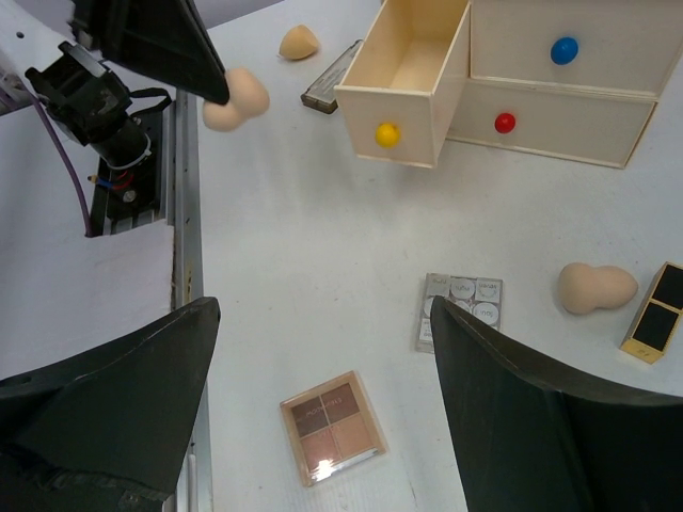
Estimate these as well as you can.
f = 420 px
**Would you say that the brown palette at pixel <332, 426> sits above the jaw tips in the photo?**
No.

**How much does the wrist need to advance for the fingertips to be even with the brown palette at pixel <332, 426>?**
26 mm.

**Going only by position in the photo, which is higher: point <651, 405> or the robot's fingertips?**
The robot's fingertips.

